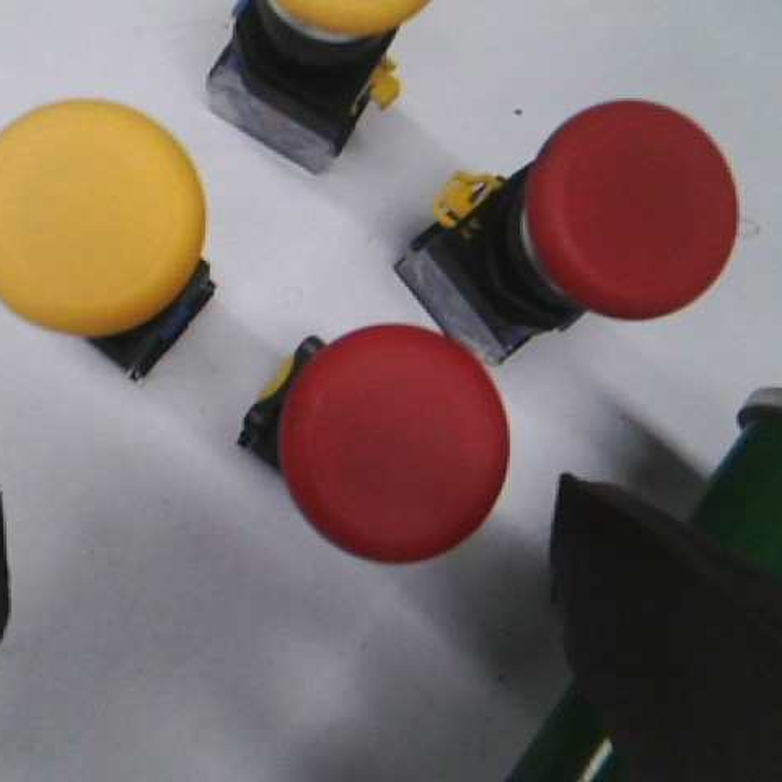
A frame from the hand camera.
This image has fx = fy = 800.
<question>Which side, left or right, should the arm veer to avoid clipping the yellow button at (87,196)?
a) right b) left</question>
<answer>a</answer>
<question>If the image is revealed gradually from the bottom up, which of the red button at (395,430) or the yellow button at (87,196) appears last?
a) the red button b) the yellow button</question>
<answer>b</answer>
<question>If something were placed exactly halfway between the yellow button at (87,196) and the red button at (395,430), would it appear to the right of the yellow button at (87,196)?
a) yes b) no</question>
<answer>a</answer>
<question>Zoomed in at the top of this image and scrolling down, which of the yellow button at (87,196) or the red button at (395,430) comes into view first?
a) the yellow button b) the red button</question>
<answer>a</answer>
